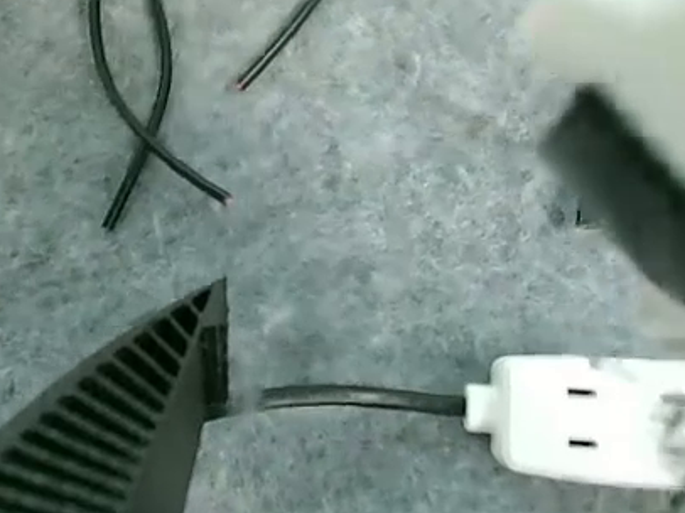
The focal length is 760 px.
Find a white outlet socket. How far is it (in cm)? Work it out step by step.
Location: (586, 417)
Edge pixels: (588, 482), (594, 359)
Size in pixels = √((594 - 588)² + (482 - 359)²) = 123 px
True size ≈ 2.8 cm
Distance = focal length × true size / size in pixels = 760 × 2.8 / 123 = 17.3 cm
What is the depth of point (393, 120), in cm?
22.4
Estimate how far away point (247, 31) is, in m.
0.241
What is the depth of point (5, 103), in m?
0.248
